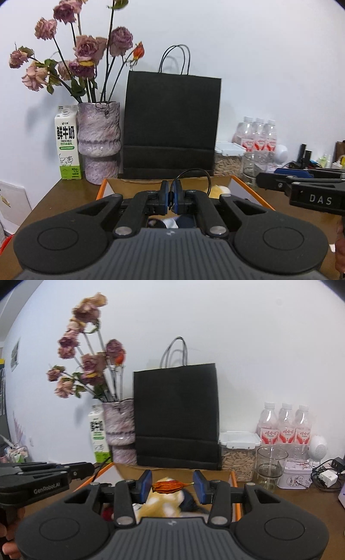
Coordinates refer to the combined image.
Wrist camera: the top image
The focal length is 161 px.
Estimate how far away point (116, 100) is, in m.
0.497
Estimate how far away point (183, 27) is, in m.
0.453
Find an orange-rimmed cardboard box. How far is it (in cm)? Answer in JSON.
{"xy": [101, 189], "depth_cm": 29.6}
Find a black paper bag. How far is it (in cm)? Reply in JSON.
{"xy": [172, 125], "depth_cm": 43.3}
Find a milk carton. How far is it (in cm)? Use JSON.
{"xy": [67, 144], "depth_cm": 41.9}
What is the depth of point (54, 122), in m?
0.489
